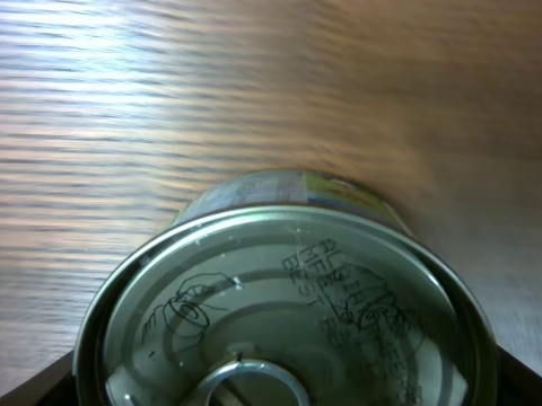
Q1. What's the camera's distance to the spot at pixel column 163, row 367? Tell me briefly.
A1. 7.4 centimeters or so.

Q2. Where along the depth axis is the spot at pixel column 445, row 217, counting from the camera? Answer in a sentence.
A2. Its depth is about 8.8 centimeters.

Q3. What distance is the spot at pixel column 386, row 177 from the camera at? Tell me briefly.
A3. About 8.6 centimeters.

